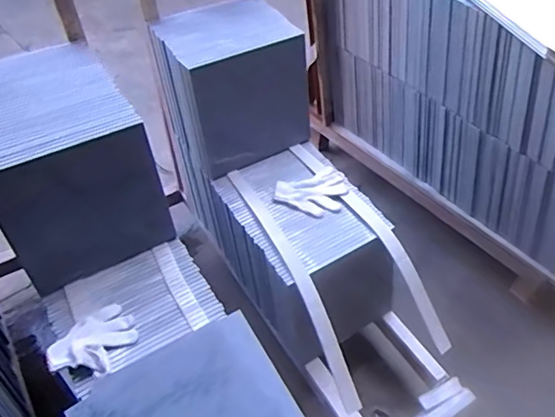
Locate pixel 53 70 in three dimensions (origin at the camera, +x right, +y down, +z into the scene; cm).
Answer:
(-47.2, -29.3, 114.4)

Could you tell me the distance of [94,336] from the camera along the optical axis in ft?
3.483

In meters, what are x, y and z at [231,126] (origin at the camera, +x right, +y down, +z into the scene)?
(-0.116, -0.210, 1.352)

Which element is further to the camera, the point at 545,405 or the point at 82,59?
the point at 545,405

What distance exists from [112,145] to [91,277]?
32.2cm

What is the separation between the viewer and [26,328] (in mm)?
1748

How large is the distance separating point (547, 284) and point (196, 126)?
3.815 ft

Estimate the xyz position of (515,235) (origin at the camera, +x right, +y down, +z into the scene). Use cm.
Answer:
(71.2, 8.1, 151.1)

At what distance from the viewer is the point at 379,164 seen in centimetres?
180.5

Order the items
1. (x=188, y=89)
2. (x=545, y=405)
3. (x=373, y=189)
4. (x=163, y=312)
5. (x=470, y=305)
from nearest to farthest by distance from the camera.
1. (x=163, y=312)
2. (x=188, y=89)
3. (x=545, y=405)
4. (x=470, y=305)
5. (x=373, y=189)

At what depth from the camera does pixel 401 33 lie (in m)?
1.521

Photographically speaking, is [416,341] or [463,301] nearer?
[416,341]

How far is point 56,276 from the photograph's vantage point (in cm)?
116.8

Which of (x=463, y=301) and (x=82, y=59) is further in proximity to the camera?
(x=463, y=301)

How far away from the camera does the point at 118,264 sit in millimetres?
1199

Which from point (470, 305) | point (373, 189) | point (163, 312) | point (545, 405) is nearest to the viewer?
point (163, 312)

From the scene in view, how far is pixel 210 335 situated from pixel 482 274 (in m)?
1.057

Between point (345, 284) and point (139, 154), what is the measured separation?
63.4 cm

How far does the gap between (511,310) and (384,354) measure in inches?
21.27

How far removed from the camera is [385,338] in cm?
139.0

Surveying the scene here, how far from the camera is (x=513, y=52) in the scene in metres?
1.245

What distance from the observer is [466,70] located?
54.67 inches

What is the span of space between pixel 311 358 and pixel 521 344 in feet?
2.381
